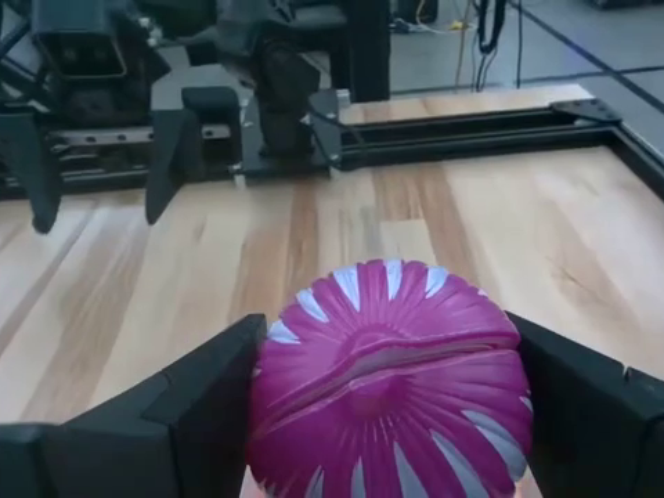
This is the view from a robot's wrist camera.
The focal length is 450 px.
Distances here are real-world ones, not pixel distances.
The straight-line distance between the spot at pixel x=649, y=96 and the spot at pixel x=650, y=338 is 2.81 m.
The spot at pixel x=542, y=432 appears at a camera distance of 0.08 m.
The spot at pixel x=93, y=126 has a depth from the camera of 0.31 m.
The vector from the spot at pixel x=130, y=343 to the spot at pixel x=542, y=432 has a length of 0.33 m.
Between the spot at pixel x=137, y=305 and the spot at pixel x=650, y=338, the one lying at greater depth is the spot at pixel x=137, y=305.
